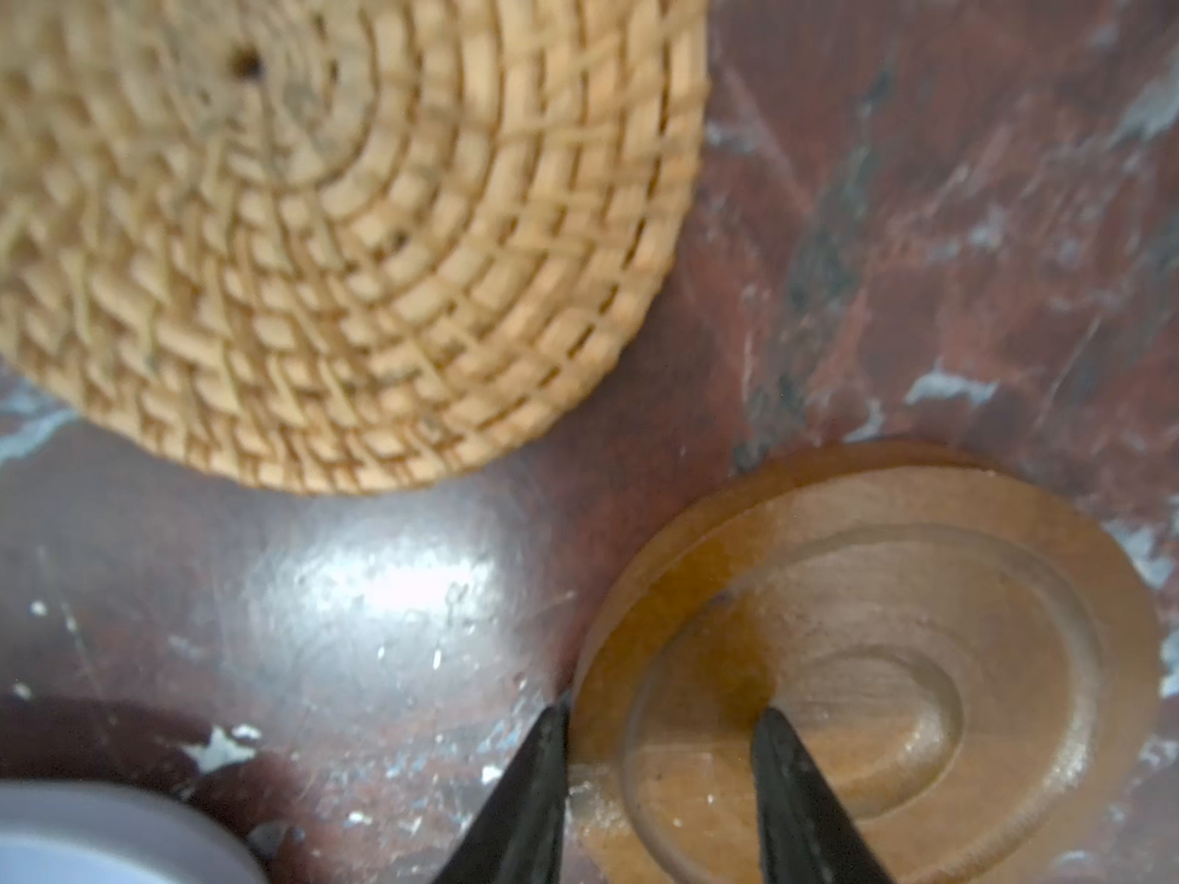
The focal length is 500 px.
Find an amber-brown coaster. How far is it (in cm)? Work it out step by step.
Pixel: (881, 591)
Opposite edges: (579, 665), (1157, 661)
Size in the image = sqrt((1157 - 579)^2 + (665 - 661)^2) = 578 px
True size: about 10.7 cm
Depth = focal length * true size / size in the image = 500 * 10.7 / 578 = 9.3 cm
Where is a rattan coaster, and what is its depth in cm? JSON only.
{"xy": [321, 228], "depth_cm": 6.4}
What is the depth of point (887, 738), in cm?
9.9
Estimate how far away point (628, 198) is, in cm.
6.6
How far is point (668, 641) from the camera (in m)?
0.09
